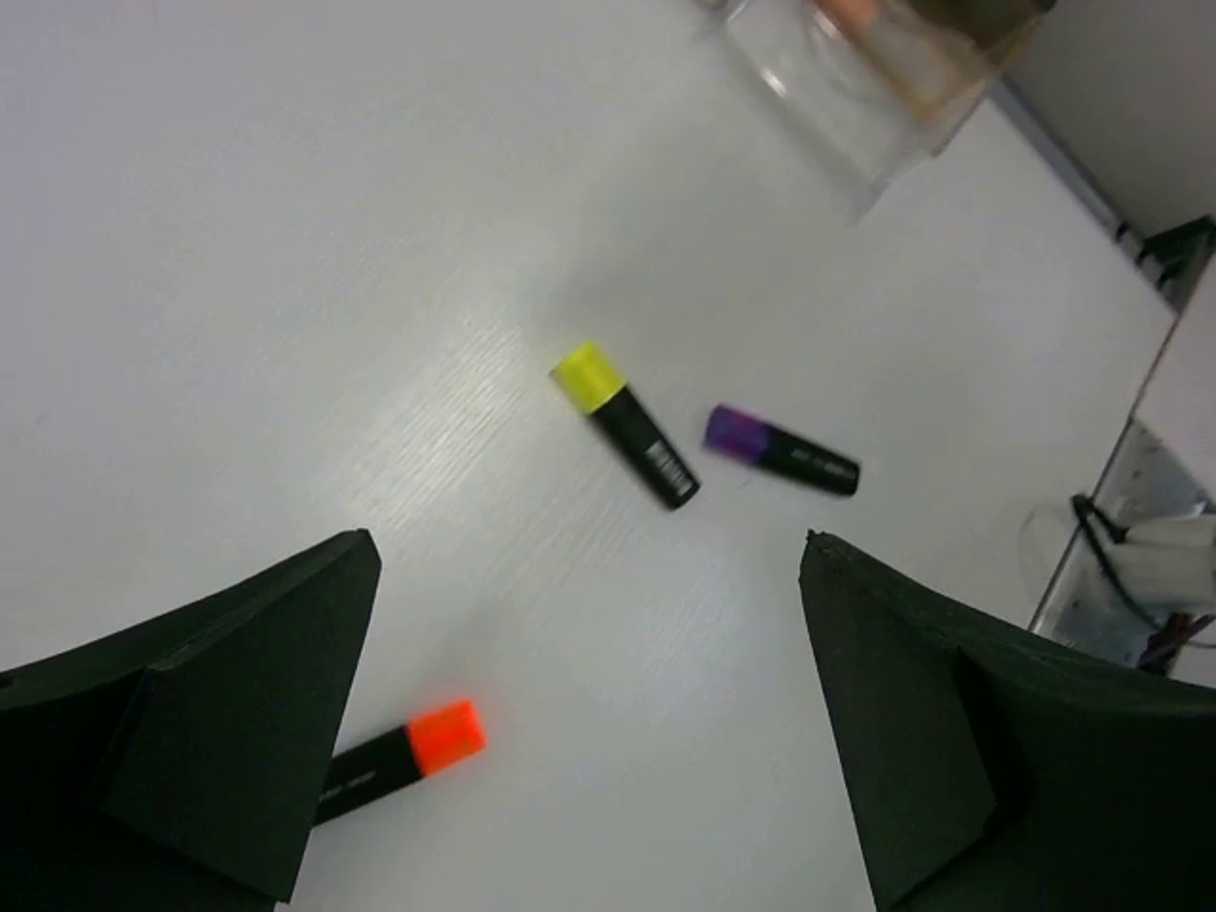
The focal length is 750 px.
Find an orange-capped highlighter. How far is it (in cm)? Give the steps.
Location: (420, 749)
Opposite edges: (380, 735), (404, 787)
Apparent size = √((404 - 380)² + (787 - 735)²) = 57 px
Real size ≈ 2.6 cm
Distance from the camera = focal length × real size / apparent size = 750 × 2.6 / 57 = 34.2 cm
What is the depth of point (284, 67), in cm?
38.2
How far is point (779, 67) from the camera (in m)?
0.49
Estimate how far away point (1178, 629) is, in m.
0.55
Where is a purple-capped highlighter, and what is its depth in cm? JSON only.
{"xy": [736, 436], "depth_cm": 43.1}
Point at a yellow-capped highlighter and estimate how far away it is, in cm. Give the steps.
Location: (589, 379)
Opposite edges: (570, 356), (687, 501)
Apparent size = √((687 - 570)² + (501 - 356)²) = 186 px
Real size ≈ 10.3 cm
Distance from the camera = focal length × real size / apparent size = 750 × 10.3 / 186 = 41.5 cm
